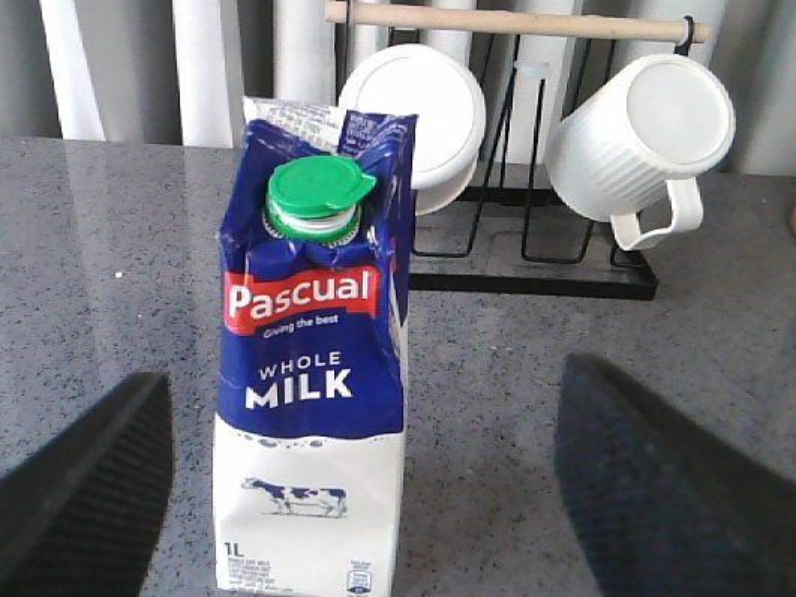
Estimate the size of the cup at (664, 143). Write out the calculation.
Actual size ~ 11.5 cm
Edges: (582, 215), (724, 91)
Size in pixels = sqrt((724 - 582)**2 + (215 - 91)**2) = 189 px
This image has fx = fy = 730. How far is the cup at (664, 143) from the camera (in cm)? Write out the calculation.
Depth = focal length * actual size / size in pixels = 730 * 11.5 / 189 = 44.4 cm
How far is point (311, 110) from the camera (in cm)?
26.5
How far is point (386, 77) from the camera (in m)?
0.424
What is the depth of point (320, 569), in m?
0.303
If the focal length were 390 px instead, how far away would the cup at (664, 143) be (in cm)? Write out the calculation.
Depth = focal length * actual size / size in pixels = 390 * 11.5 / 189 = 23.7 cm
